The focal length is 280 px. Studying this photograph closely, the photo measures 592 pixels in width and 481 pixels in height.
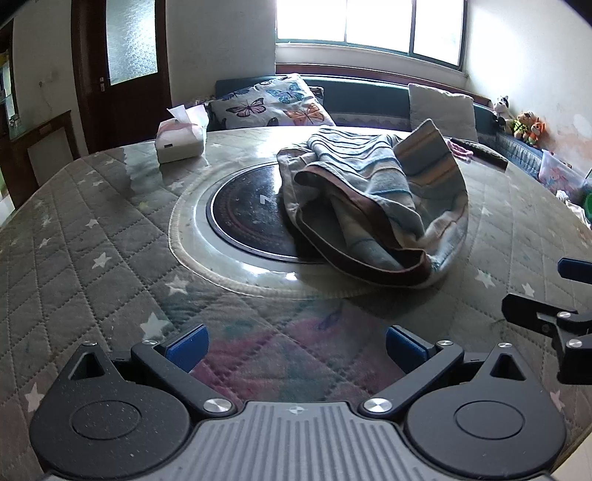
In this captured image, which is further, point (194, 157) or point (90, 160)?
point (90, 160)

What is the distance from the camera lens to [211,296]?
0.670ft

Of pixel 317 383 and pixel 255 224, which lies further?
pixel 255 224

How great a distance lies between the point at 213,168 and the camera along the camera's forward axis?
394mm

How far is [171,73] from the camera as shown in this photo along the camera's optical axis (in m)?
1.491

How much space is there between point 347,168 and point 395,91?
1835 millimetres

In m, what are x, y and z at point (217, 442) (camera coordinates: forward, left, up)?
(0.047, 0.017, -0.038)

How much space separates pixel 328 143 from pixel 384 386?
0.358 m

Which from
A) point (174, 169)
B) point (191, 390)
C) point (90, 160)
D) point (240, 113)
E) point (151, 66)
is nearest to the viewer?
point (191, 390)

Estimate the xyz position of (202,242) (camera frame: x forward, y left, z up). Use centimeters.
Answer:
(25.8, 9.3, 1.8)

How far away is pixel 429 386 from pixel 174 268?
0.719 feet

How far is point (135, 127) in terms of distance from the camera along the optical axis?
5.830 ft

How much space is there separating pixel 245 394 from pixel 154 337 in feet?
0.260

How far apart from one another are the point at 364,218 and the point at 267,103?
1.452m

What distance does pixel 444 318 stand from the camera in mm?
190

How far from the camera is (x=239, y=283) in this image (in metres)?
0.216

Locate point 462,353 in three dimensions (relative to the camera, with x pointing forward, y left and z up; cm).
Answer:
(8.1, -5.8, -3.3)

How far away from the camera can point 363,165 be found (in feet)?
1.037

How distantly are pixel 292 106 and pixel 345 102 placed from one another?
47.9 centimetres

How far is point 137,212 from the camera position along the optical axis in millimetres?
300

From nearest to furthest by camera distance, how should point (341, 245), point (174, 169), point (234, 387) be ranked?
point (234, 387)
point (341, 245)
point (174, 169)

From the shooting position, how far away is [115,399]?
0.053 m

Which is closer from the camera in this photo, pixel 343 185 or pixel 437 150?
pixel 343 185
